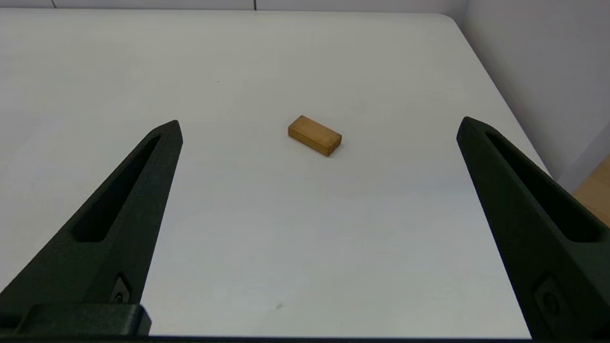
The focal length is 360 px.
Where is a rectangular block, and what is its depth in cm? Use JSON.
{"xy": [314, 135], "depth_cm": 42.4}
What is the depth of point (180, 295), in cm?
30.4
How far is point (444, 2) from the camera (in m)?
0.69
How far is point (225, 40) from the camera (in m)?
0.63
